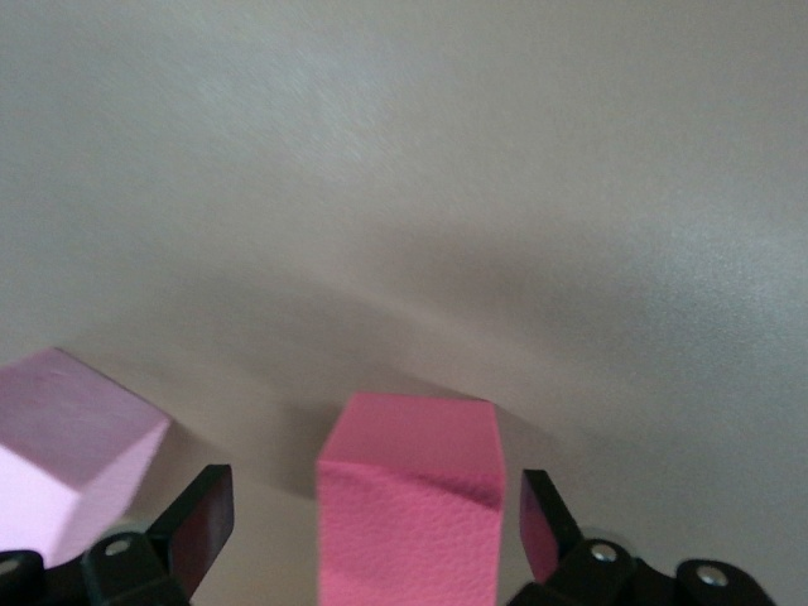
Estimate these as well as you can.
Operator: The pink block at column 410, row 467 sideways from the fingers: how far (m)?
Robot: right 0.011 meters
